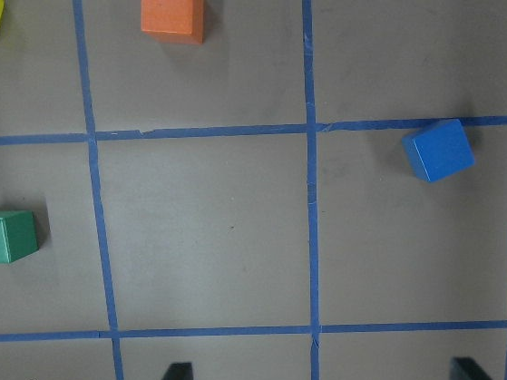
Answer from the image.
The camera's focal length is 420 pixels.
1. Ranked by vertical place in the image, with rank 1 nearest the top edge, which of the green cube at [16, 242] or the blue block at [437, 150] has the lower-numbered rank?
The blue block.
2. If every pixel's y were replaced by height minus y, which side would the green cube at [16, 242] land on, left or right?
Left.
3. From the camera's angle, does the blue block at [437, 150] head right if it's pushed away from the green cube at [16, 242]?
Yes.
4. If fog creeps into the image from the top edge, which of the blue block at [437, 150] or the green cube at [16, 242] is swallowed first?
The blue block.
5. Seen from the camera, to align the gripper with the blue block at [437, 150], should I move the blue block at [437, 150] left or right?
Left.
